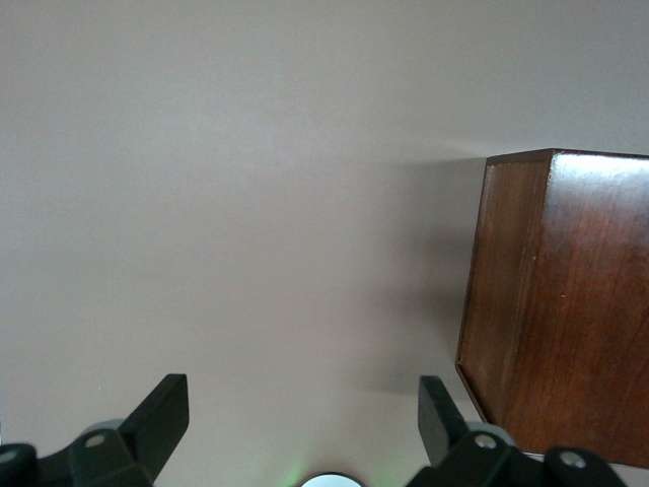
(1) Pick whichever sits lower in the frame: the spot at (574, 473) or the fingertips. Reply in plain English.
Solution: The spot at (574, 473) is lower in the frame.
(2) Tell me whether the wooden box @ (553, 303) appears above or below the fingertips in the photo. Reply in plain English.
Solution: The wooden box @ (553, 303) appears above the fingertips in the photo.
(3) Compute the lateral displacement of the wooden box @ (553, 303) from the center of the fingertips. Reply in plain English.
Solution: Relative to the jaws, the side-to-side position of the wooden box @ (553, 303) is 25.2 centimetres right.
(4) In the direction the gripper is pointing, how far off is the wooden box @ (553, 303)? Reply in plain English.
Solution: Depth-wise, along the approach, the wooden box @ (553, 303) lies in front of the fingers by 25.4 centimetres.
